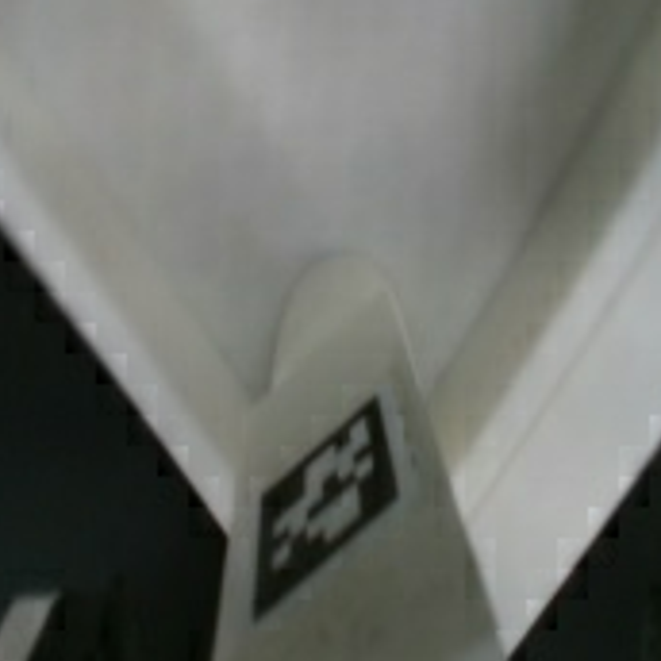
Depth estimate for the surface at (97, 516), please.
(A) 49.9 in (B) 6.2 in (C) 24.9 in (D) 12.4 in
B
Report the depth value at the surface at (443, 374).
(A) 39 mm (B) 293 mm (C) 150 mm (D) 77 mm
C
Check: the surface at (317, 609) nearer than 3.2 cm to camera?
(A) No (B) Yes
A
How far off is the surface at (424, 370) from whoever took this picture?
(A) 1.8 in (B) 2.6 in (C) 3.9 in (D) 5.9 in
D
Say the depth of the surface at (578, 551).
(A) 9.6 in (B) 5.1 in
B
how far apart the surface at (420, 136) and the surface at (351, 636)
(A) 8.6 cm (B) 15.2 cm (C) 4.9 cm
A
